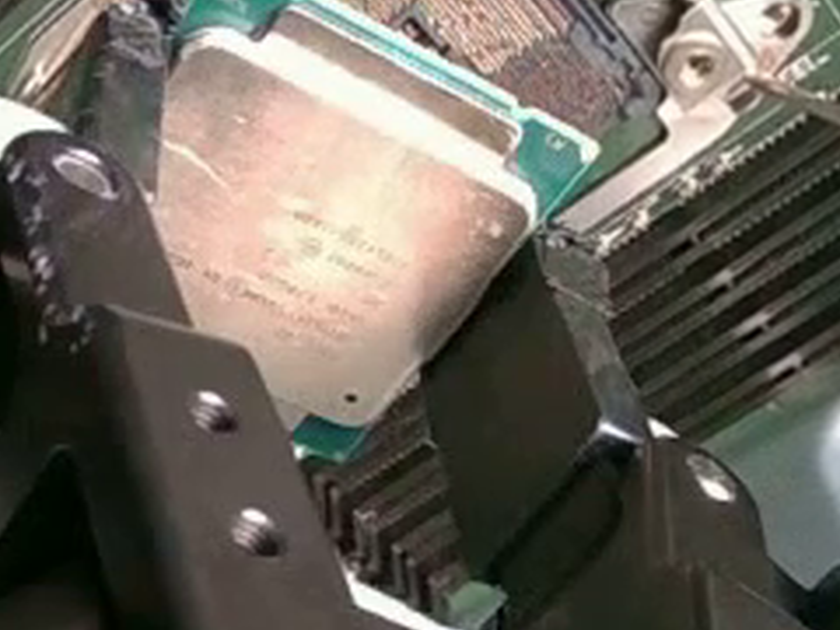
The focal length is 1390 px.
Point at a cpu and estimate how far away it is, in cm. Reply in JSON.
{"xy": [351, 180], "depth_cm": 14.3}
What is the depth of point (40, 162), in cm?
11.4
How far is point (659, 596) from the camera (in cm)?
10.1
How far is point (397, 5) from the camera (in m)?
0.187
